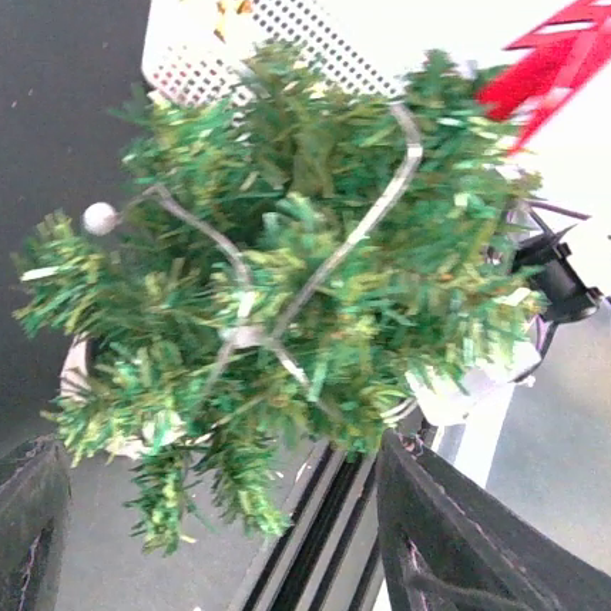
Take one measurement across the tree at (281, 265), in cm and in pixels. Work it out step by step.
Real span ≈ 13.6 cm
Edges: (159, 105), (395, 413)
Span in pixels = √((395 - 159)² + (413 - 105)²) = 388 px
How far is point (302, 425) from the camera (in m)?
0.196
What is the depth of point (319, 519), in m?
0.426
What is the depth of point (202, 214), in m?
0.203
